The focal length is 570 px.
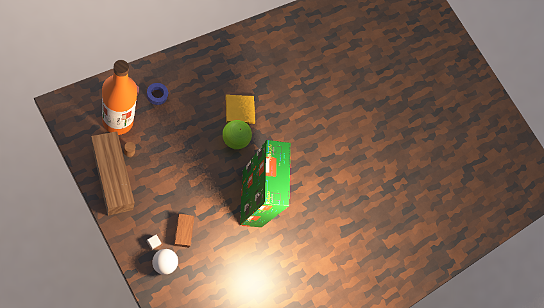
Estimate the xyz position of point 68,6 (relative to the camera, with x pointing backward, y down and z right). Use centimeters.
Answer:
(-221.9, -57.5, -79.0)

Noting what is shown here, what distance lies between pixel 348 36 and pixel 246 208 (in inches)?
25.72

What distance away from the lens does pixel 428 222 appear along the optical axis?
1585mm

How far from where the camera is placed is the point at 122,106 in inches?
49.68

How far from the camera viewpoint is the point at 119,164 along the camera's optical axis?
1328 mm

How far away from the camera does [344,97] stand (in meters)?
1.640

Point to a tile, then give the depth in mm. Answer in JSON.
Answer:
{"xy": [240, 108], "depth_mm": 1529}

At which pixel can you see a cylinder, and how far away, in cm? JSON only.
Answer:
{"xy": [129, 149], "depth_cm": 138.3}

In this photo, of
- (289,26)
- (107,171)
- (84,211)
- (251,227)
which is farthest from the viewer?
(84,211)

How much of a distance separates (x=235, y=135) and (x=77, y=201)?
32.95 inches

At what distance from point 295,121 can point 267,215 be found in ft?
1.150

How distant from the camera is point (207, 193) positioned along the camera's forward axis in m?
1.441

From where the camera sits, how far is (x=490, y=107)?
5.816 ft

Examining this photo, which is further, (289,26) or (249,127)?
(289,26)

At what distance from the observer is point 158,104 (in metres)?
1.475

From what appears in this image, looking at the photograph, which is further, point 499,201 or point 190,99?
point 499,201

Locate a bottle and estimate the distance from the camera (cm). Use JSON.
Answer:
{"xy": [119, 99], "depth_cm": 124.3}

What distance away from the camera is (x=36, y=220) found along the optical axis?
1.941 m

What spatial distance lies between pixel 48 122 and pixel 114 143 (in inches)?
7.38

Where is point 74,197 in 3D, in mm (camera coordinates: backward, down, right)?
(-1997, 154, -693)
